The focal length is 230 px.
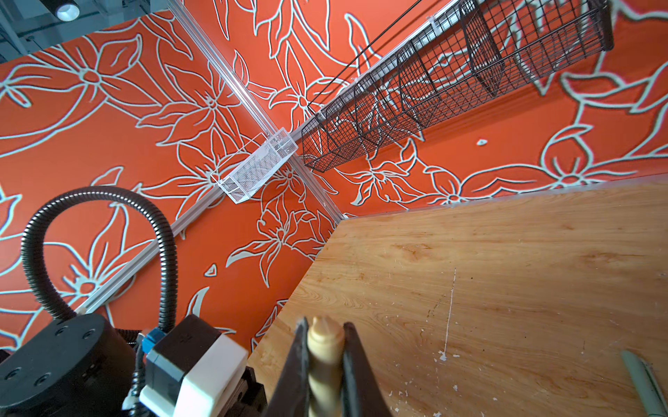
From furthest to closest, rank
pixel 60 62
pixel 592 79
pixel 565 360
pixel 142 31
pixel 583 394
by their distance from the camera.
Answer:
1. pixel 142 31
2. pixel 60 62
3. pixel 592 79
4. pixel 565 360
5. pixel 583 394

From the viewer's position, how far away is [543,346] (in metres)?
0.322

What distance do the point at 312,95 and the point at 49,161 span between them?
0.683 m

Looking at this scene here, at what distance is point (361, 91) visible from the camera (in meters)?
0.579

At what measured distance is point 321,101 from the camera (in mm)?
704

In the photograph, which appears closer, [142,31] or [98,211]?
[98,211]

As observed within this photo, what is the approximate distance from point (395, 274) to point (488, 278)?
20.9cm

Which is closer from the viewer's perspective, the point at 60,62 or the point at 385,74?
the point at 385,74

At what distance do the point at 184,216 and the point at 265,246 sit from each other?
279 millimetres

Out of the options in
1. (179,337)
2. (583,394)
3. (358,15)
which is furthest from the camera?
(358,15)

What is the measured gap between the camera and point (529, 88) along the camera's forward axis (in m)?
0.426

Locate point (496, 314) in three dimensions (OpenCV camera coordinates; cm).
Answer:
(28.1, 17.4, 38.5)

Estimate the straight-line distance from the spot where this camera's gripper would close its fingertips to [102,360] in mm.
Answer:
173

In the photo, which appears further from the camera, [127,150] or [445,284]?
[127,150]

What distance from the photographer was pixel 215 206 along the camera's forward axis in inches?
30.62

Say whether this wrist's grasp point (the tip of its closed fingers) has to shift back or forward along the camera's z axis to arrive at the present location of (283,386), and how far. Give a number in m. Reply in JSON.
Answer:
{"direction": "back", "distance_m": 0.030}

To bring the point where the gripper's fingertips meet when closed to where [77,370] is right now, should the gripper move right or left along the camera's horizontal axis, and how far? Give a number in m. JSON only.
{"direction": "left", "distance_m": 0.156}

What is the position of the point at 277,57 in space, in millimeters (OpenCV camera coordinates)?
(-147, -403, 699)

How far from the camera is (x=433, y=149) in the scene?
611 millimetres

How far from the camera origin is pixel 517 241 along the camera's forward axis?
17.86 inches

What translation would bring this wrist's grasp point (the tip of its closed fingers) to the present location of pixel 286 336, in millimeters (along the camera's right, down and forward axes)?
(-118, 323, 596)

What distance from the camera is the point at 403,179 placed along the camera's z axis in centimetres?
72.9

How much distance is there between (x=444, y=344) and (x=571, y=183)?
16.05 inches

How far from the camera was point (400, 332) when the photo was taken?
0.471m

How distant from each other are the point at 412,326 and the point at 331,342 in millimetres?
464

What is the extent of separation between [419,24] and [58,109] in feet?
2.878

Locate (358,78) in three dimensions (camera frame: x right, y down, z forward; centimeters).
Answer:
(7.4, -27.1, 54.9)
